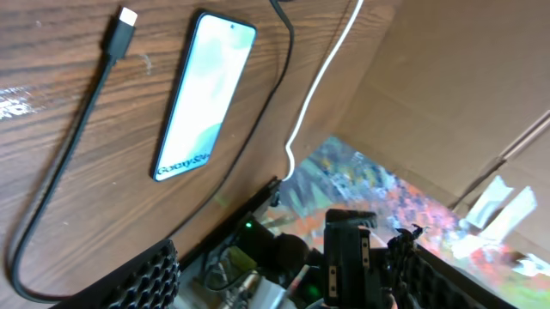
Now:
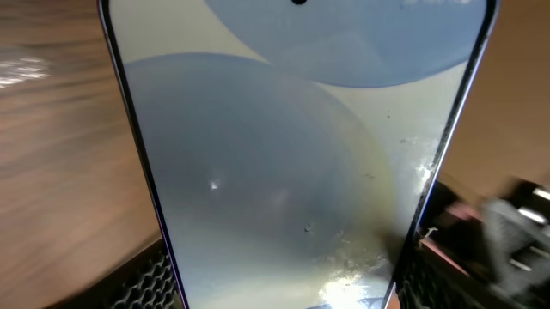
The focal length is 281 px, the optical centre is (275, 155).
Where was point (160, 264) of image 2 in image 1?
on the gripper
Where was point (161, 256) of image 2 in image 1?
on the gripper
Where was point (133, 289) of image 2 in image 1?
on the gripper
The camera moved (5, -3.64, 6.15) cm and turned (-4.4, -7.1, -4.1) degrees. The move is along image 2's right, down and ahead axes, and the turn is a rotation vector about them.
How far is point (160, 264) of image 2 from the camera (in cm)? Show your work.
In image 1: it moves with the camera, so can't triangulate
Depth ≈ 8.2 cm
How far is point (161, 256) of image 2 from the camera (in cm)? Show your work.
In image 1: it moves with the camera, so can't triangulate
Depth ≈ 8.2 cm
